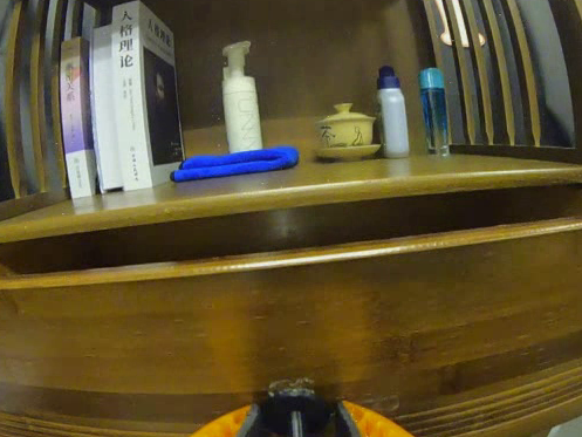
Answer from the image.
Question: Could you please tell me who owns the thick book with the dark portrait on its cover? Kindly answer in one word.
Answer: Unknown

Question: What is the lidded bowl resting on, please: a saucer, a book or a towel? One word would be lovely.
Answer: Saucer

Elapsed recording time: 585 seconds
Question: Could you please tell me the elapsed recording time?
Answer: 585 seconds

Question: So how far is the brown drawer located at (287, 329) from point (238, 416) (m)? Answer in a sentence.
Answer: Taking depth into account, the brown drawer located at (287, 329) and point (238, 416) are 0.043 metres apart.

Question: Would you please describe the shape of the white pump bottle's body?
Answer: A tall, upright cylinder

